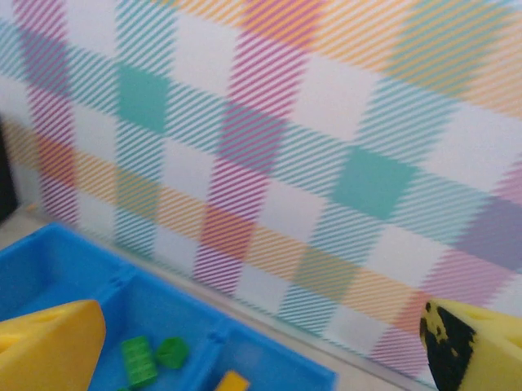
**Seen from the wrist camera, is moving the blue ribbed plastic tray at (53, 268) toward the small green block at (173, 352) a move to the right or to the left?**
right

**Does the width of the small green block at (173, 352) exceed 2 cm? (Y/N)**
Y

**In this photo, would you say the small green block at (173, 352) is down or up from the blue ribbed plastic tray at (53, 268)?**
down

